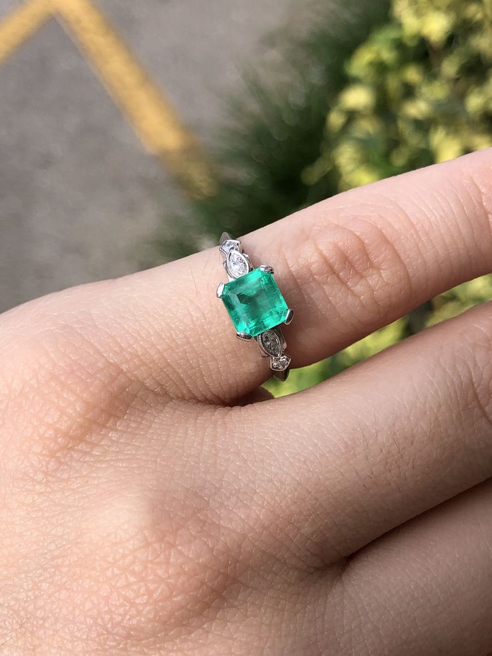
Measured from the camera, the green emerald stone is 10.6 centimetres away.
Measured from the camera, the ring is 10.6 centimetres away.
